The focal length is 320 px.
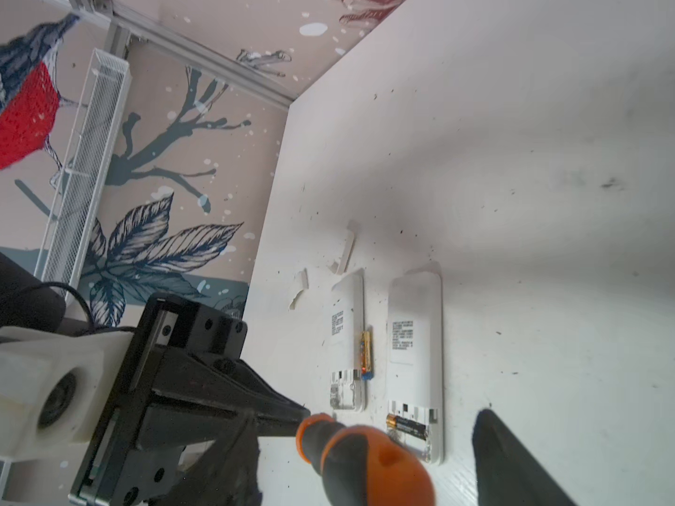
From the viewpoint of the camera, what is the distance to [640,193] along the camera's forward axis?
14.3 centimetres

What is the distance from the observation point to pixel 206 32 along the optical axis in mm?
674

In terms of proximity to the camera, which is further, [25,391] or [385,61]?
[385,61]

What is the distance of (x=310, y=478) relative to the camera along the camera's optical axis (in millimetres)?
377

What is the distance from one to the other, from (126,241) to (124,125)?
0.760ft

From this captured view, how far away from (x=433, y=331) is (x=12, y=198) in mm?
818

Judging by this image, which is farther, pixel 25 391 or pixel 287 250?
pixel 287 250

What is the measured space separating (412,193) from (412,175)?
0.02 metres

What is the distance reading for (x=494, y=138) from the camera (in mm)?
227

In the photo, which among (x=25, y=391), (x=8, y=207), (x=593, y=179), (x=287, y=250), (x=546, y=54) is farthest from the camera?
(x=8, y=207)

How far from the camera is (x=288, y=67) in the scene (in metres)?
0.71

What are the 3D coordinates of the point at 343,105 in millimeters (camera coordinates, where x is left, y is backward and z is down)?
(-11, -495, -219)

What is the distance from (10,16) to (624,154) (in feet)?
3.11

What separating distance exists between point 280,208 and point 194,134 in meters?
0.28

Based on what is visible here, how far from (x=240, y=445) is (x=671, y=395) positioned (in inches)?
6.73

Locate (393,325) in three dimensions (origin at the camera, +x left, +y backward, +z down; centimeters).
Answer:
(-4.9, -26.6, 5.7)

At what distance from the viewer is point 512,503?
0.225ft

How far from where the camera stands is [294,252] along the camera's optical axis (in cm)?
56.0

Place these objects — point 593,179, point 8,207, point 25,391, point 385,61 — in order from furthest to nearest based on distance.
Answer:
point 8,207 > point 385,61 > point 593,179 > point 25,391

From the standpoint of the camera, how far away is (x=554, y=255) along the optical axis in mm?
175

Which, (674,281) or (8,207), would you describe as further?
(8,207)

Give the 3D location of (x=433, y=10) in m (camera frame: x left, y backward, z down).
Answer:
(-0.105, -0.325, -0.245)

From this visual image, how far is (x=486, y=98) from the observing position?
0.24 metres
